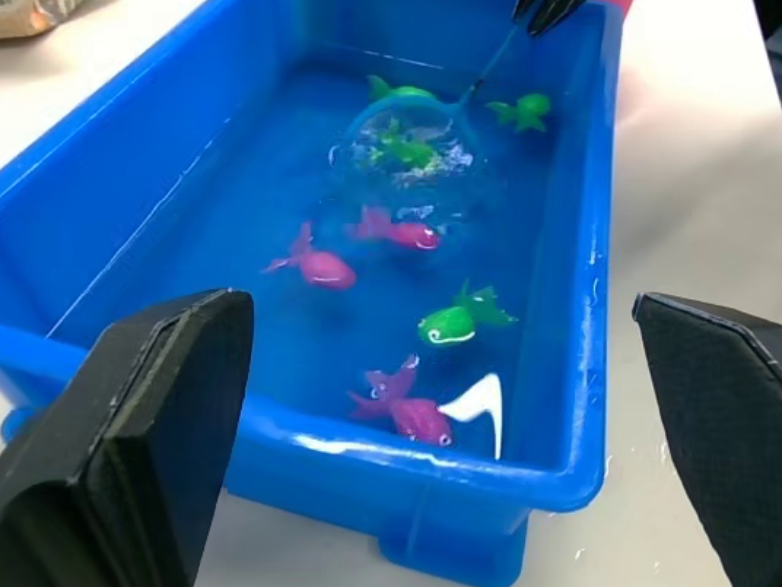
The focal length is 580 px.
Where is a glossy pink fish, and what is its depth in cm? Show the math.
Location: (409, 234)
Edge pixels: (360, 221), (438, 235)
Apparent size = √((438 − 360)² + (235 − 221)²) = 79 px
Actual size ≈ 3.5 cm
Depth = focal length × actual size ÷ apparent size = 580 × 3.5 ÷ 79 = 25.7 cm
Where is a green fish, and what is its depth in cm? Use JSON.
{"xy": [451, 326], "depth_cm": 21.5}
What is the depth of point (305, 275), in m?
0.229
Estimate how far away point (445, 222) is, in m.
0.259
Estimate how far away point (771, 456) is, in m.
0.066
